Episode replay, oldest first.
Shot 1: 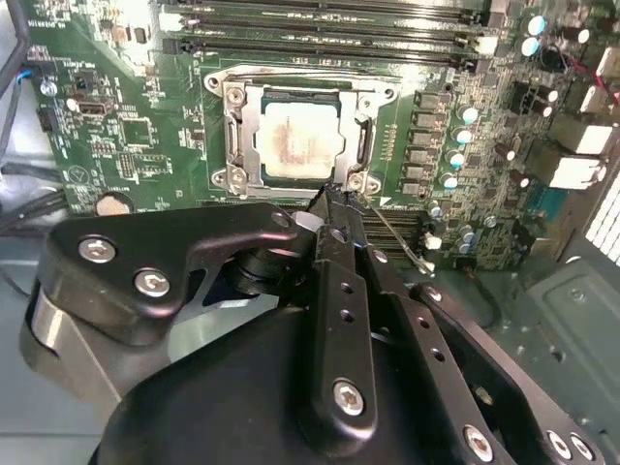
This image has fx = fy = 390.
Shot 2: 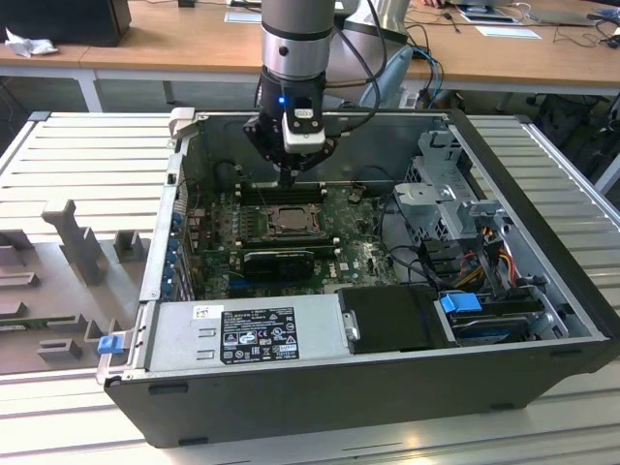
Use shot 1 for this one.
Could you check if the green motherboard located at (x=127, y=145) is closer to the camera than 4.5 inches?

no

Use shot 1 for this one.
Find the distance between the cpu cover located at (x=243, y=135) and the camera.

8.3 inches

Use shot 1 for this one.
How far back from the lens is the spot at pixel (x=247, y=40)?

7.5 inches

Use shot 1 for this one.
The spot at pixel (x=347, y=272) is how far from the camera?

3.9 inches

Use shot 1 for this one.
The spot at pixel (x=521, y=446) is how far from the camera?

3.1 inches

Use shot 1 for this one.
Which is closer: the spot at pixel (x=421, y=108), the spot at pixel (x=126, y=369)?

the spot at pixel (x=126, y=369)

